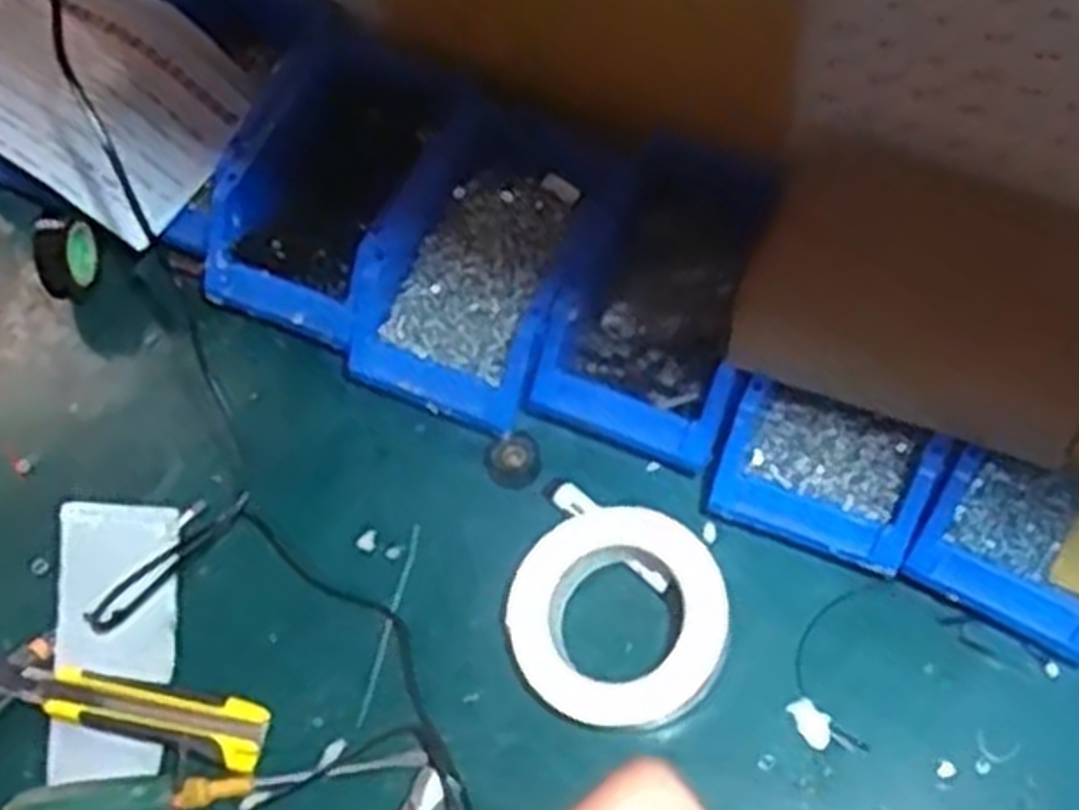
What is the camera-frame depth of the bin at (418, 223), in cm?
78.7
